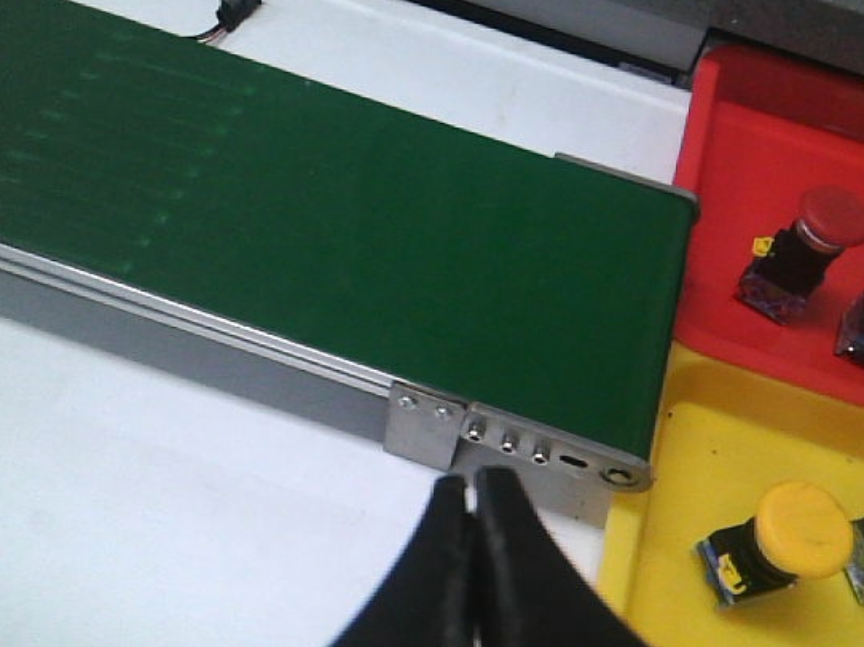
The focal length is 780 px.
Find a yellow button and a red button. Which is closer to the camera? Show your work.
Yellow button: pixel (804, 529), depth ≈ 30.4 cm
Red button: pixel (832, 211), depth ≈ 39.5 cm
Depths: 30.4 < 39.5
Answer: yellow button
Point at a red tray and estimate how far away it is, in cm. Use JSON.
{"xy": [780, 126], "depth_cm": 53.7}
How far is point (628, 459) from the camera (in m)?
0.315
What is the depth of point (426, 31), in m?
0.549
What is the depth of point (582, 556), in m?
0.365
